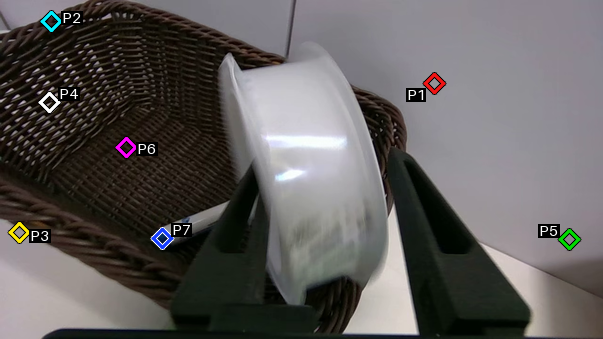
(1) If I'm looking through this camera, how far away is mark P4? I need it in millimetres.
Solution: 266 mm from the camera.
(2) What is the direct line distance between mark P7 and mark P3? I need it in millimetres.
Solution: My estimate is 130 mm.
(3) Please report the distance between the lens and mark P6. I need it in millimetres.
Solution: Estimated at 309 mm.
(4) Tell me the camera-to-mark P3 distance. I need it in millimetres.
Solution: 255 mm from the camera.
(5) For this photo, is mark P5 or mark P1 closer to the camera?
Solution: Should be mark P1.
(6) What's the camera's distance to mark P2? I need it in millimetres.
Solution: Approximately 252 mm.
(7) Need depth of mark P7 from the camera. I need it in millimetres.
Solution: I'd say 237 mm.
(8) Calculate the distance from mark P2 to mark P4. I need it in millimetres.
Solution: ~66 mm
